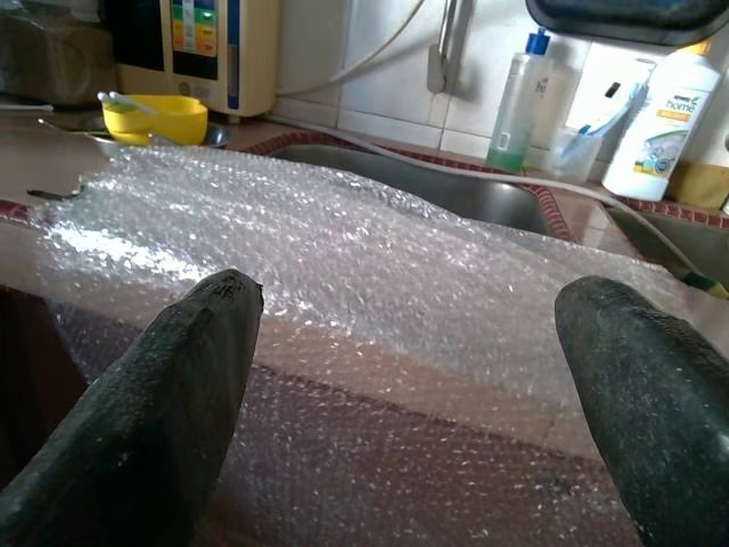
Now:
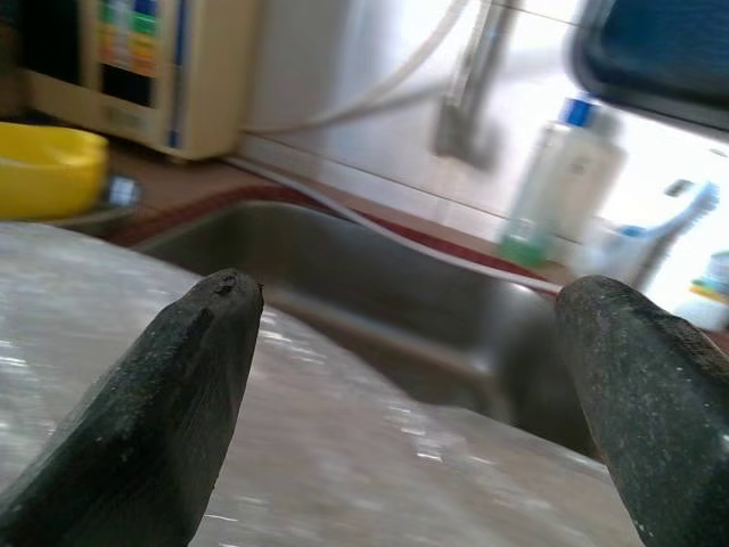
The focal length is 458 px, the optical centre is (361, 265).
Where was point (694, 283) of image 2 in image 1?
[635, 164]
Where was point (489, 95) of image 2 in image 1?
[468, 39]
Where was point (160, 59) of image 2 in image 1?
[218, 42]
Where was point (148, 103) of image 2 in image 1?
[212, 76]
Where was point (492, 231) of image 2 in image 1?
[481, 148]
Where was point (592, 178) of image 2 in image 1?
[555, 95]
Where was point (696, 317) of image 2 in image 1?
[642, 191]
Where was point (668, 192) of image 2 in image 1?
[607, 94]
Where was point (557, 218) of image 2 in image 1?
[529, 129]
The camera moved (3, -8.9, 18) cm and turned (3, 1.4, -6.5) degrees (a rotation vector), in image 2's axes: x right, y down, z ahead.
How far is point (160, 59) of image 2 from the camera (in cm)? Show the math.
Same point in image 1: (218, 42)
Lens distortion: small
Corrected for the turn = (218, 42) rotated by (-3, -1.4, 6.5) degrees = (234, 54)
Disparity in x = 234 − 160 = 74 px
Pixels from centre = 234 − 361 = -127 px
Depth = (focal length × move right − pixels from centre × move ahead) / disparity = (458 × 3 − (-127) × 18) / 74 = (1374 − (-2286)) / 74 = 3660 / 74 = 49.5 cm
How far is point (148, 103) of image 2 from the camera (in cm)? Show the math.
Same point in image 1: (212, 76)
Lens distortion: small
Corrected for the turn = (212, 76) rotated by (-3, -1.4, 6.5) degrees = (224, 86)
Disparity in x = 224 − 148 = 76 px
Pixels from centre = 224 − 361 = -137 px
Depth = (focal length × move right − pixels from centre × move ahead) / disparity = (458 × 3 − (-137) × 18) / 76 = (1374 − (-2466)) / 76 = 3840 / 76 = 50.5 cm
